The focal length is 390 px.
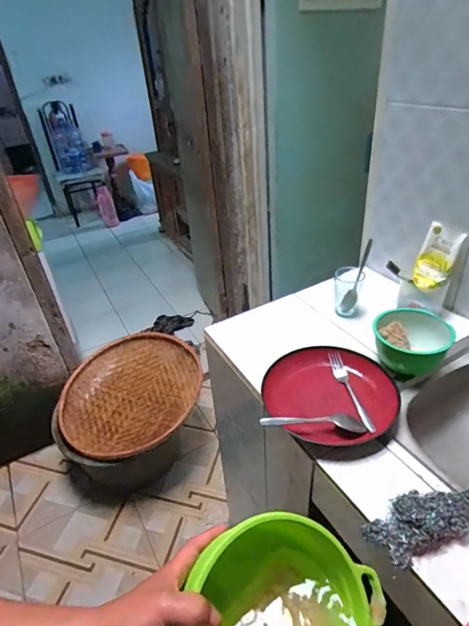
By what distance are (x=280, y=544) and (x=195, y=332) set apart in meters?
1.844

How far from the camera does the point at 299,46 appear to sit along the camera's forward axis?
4.254 feet

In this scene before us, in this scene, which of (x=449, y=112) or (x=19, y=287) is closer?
(x=449, y=112)

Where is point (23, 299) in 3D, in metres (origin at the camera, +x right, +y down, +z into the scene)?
(-0.732, -0.045, 1.348)

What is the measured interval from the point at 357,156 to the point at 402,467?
123.3cm

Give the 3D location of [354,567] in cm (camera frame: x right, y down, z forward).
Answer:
(13.2, 28.2, 43.0)

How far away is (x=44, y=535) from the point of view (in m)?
1.373

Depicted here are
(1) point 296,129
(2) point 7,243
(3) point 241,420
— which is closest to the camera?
(3) point 241,420

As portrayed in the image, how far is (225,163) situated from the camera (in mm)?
1468

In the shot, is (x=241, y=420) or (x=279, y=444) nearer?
(x=279, y=444)

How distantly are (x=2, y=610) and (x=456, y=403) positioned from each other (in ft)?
2.556

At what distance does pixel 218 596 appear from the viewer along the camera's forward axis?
45.2 centimetres

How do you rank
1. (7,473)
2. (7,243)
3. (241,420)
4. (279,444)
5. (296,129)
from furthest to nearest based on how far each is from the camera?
(7,473)
(296,129)
(7,243)
(241,420)
(279,444)

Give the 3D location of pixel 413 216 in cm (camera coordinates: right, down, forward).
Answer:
(40.6, -21.8, 88.4)

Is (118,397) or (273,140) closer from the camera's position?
(273,140)

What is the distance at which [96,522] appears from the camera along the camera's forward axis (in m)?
1.425

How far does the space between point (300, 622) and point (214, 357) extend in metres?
0.598

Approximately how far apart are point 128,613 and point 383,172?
36.25 inches

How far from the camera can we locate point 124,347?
5.461 feet

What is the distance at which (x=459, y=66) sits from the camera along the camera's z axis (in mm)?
683

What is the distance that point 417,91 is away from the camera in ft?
2.493

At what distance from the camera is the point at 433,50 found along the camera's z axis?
2.313 feet

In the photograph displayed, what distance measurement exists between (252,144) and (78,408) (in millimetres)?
1193
